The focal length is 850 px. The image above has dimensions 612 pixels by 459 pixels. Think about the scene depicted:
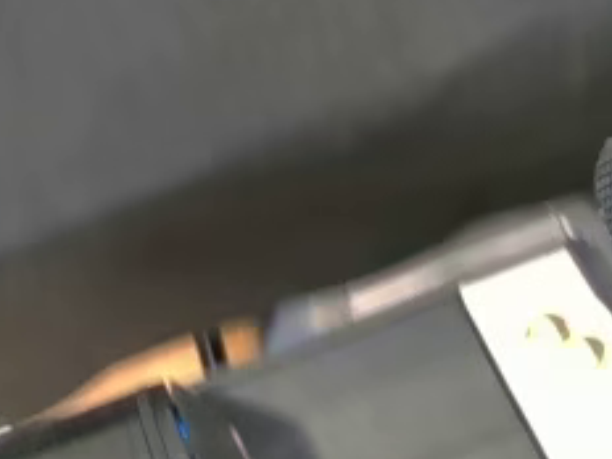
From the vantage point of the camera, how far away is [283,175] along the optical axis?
0.41 m

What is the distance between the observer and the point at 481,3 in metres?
0.45

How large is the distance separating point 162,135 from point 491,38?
173mm

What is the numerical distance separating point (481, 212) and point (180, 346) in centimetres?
18.2

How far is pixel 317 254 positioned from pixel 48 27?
0.18 meters

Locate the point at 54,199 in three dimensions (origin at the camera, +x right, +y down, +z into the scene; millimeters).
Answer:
(-119, -14, 389)

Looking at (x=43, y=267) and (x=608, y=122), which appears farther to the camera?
(x=608, y=122)

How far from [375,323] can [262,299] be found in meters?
0.12

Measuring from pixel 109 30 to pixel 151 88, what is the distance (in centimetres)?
4.0

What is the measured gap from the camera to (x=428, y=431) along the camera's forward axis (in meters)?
0.34

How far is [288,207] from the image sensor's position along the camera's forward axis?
0.42 meters

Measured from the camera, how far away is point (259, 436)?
0.33m

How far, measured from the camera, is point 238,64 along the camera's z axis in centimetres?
42.4

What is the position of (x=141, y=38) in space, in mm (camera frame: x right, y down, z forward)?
(-84, -96, 424)

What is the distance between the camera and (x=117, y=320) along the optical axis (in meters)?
0.42

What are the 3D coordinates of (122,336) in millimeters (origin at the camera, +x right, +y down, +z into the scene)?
(-96, 56, 435)

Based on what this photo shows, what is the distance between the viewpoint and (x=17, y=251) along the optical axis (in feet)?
1.24

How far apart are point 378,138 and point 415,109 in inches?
0.94

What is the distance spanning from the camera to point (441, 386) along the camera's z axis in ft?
1.14
